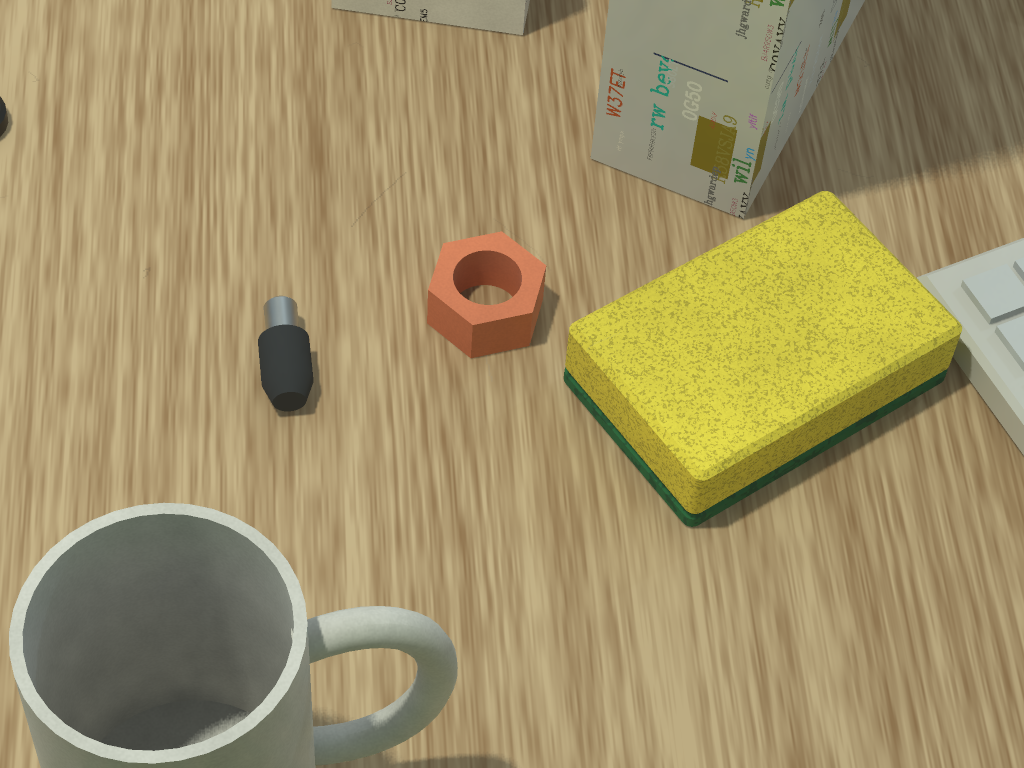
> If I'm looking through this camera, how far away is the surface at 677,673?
60.1cm
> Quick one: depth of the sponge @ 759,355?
63.1cm
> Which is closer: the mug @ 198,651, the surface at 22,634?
the surface at 22,634
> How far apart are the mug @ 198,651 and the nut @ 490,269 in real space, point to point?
16.6cm
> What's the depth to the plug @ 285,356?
63.8cm
